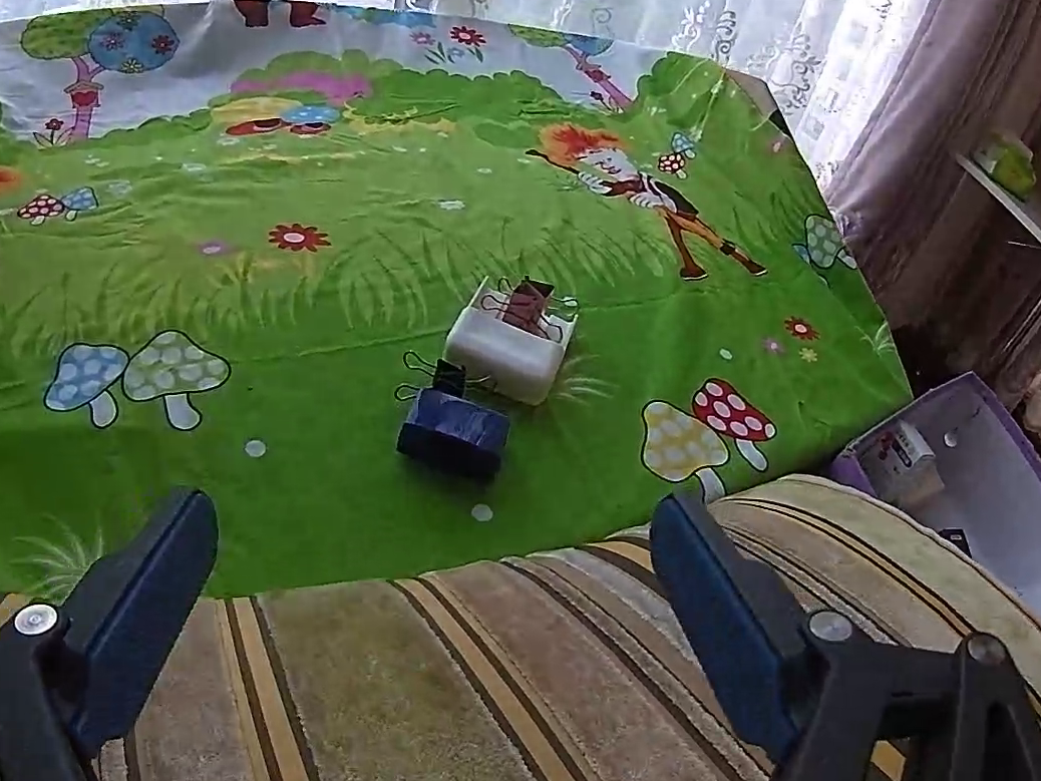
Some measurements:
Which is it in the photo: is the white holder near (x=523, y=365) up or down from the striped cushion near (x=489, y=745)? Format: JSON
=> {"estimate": "up"}
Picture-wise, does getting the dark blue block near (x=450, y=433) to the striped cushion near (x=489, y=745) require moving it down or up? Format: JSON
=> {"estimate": "down"}
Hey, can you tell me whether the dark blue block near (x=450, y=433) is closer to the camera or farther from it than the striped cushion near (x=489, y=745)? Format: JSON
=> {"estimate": "farther"}
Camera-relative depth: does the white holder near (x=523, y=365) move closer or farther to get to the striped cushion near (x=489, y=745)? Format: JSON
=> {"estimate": "closer"}
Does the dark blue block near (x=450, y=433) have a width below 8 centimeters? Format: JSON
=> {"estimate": true}
